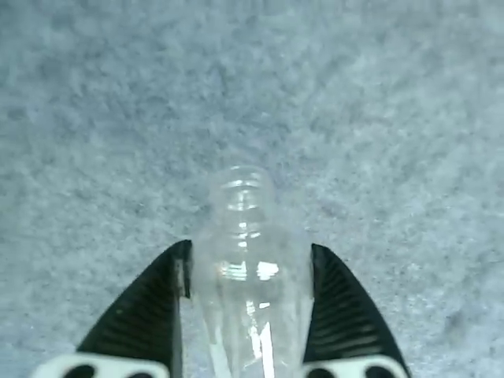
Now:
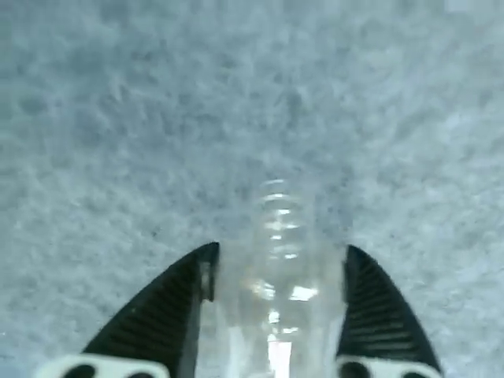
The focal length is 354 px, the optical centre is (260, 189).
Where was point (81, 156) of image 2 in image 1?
[63, 151]
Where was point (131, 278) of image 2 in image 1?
[127, 256]
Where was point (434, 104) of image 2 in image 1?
[342, 53]
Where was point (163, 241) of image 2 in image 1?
[146, 216]
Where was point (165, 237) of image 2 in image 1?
[147, 212]
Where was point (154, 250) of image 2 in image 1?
[140, 228]
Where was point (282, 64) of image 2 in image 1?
[207, 41]
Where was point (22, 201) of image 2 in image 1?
[24, 200]
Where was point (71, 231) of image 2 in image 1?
[68, 221]
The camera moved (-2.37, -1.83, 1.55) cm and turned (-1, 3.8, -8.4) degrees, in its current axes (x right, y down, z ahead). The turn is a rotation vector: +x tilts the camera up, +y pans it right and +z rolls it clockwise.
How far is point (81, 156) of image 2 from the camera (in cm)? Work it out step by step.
Same point in image 1: (63, 151)
Lens distortion: small
Without the rotation = (63, 151) rotated by (1, -3.8, 8.4) degrees = (39, 112)
Shift in y = 112 - 156 = -44 px
Pixels from centre = 112 - 189 = -77 px
Depth = (focal length * move down - pixels from centre * move ahead) / shift = (354 * (-1.83) - (-77) * 1.55) / (-44) = (-647.82 - (-119.35)) / (-44) = -528.47 / (-44) = 12.0 cm
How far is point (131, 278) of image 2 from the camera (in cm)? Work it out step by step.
Same point in image 1: (127, 256)
Lens distortion: small
Without the rotation = (127, 256) rotated by (1, -3.8, 8.4) degrees = (92, 229)
Shift in y = 229 - 278 = -49 px
Pixels from centre = 229 - 189 = 40 px
Depth = (focal length * move down - pixels from centre * move ahead) / shift = (354 * (-1.83) - 40 * 1.55) / (-49) = (-647.82 - 62) / (-49) = -709.82 / (-49) = 14.5 cm
